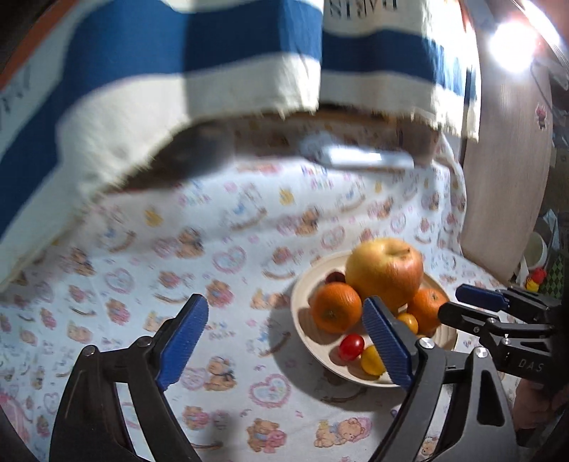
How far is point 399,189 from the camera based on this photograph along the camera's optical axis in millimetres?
289

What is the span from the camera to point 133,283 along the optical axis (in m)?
0.196

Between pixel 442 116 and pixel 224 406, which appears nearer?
pixel 224 406

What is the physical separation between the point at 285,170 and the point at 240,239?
86mm

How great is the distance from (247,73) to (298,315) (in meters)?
0.219

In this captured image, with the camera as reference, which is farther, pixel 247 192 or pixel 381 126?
pixel 381 126

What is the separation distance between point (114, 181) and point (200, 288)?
18.4 cm

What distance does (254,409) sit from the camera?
0.462ft

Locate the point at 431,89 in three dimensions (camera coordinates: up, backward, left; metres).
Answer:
(0.168, -0.161, -0.169)

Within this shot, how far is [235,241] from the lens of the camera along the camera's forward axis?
0.225 meters

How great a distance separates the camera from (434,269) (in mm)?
347

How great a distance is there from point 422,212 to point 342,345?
0.281 metres

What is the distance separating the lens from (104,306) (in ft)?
0.611

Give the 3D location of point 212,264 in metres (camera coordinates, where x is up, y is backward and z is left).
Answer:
(-0.030, -0.228, 0.077)

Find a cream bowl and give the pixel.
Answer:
(302, 309)

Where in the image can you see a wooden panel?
(505, 160)

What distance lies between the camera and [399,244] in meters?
0.216

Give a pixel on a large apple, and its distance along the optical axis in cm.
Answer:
(384, 272), 18.9 cm

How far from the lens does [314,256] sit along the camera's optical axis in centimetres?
28.3
